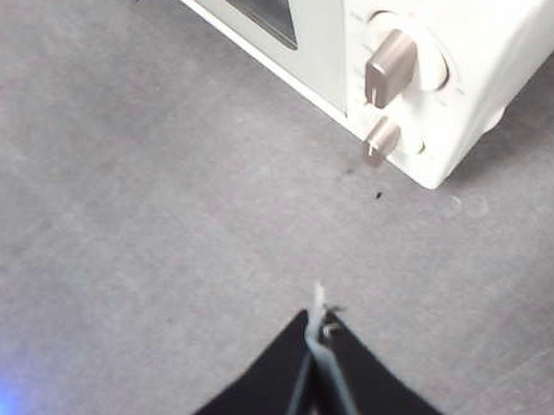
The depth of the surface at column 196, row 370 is 342 millimeters.
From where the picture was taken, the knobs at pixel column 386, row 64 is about 194 millimeters away.
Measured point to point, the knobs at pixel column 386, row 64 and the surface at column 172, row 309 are 218 millimeters apart.
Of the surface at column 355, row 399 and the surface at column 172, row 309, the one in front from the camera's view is the surface at column 355, row 399.
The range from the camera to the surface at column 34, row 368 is 353 millimeters.
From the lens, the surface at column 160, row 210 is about 368 millimeters away.
